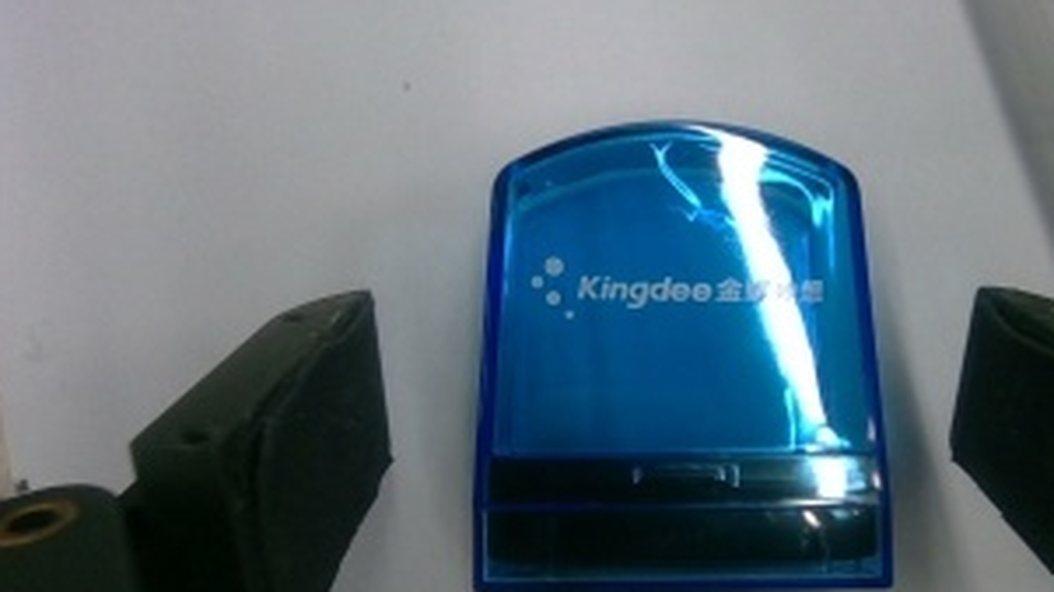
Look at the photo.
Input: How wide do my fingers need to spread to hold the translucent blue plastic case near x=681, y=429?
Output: About 0.048 metres, judging by the image.
